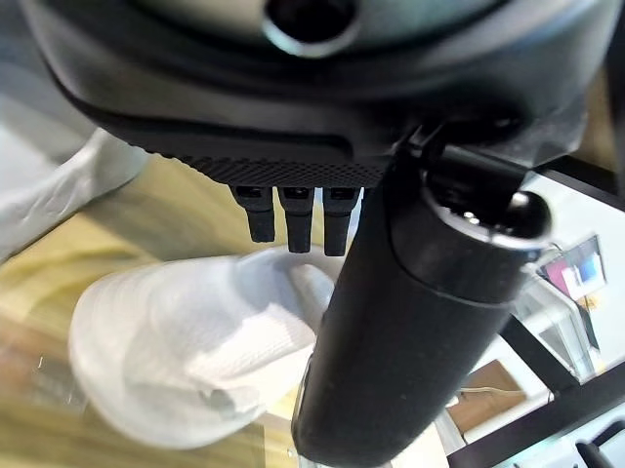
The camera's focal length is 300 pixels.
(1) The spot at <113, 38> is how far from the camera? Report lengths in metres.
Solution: 0.040 m
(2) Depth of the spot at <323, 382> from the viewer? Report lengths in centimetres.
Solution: 7.6 cm
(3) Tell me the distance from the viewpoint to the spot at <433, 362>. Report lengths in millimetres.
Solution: 62 mm
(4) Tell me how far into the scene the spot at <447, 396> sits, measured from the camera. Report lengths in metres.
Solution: 0.069 m
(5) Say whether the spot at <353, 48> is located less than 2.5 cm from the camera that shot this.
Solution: No
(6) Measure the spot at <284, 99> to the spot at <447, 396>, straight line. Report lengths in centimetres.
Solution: 7.1 cm
